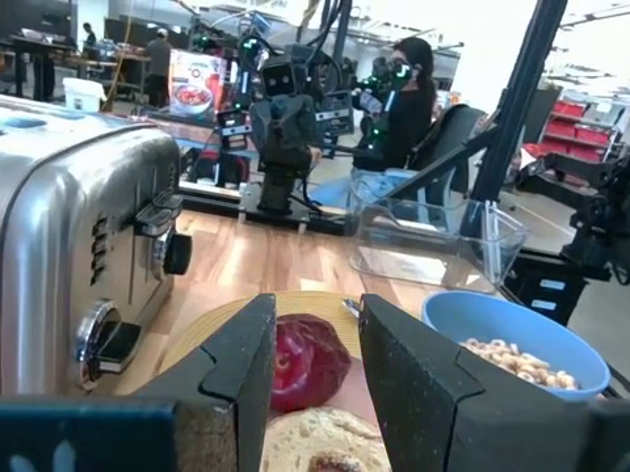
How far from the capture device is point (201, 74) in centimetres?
191.8

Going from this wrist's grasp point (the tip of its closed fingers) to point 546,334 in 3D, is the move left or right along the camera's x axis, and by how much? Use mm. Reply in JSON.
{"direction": "right", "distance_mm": 221}

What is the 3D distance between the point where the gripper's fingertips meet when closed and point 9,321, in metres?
0.175

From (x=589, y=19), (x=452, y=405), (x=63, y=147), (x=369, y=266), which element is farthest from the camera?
(x=589, y=19)

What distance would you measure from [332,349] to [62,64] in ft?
18.644

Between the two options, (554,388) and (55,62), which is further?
(55,62)

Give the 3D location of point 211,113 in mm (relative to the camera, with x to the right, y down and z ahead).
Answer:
(-492, -583, 1995)

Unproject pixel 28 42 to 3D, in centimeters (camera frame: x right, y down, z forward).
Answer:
(-325.1, -219.7, 457.3)

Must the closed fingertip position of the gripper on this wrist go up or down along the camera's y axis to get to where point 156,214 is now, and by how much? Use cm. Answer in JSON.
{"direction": "up", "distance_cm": 3.6}

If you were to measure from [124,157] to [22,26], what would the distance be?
19.116ft

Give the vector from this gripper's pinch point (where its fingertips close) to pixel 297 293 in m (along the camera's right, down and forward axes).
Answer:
(-0.025, 0.051, 0.422)

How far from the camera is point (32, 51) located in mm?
4604

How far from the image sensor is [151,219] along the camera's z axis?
28.9cm

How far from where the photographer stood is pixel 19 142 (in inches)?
8.77

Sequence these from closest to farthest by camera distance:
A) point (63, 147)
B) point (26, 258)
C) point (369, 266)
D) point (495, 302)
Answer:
point (26, 258) < point (63, 147) < point (495, 302) < point (369, 266)

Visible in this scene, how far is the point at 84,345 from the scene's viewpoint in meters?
0.238

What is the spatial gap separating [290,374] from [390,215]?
0.430 m

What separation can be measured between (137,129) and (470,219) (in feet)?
2.045

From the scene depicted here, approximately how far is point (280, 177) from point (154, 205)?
448 millimetres

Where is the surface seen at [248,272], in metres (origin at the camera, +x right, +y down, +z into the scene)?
(-0.089, 0.048, 0.564)

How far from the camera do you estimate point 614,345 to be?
9.194 ft

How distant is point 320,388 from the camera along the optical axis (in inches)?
11.79

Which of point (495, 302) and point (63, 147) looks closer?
point (63, 147)

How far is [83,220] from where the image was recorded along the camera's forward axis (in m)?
0.218

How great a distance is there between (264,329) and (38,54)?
5.922m

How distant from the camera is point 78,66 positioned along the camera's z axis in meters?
4.726
